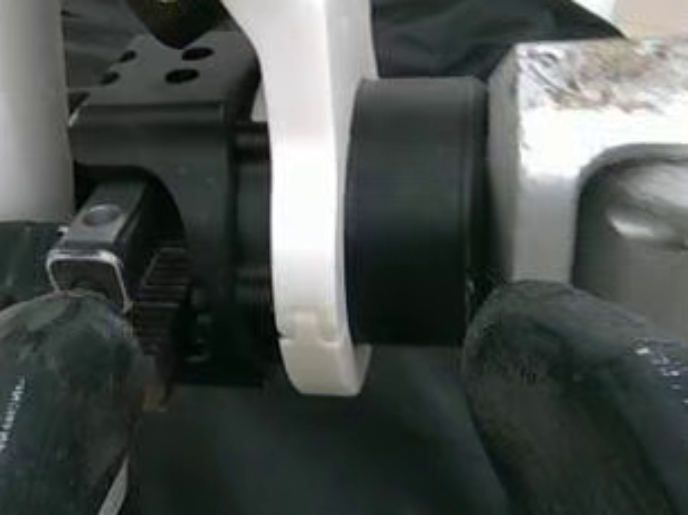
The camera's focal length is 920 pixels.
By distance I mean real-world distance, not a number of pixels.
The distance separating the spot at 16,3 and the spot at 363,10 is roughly 5 cm.
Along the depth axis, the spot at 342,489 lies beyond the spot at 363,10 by 9 cm.
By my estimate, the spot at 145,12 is 13 cm from the camera.
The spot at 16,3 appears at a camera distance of 13 cm.
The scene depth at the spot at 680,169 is 12 cm.
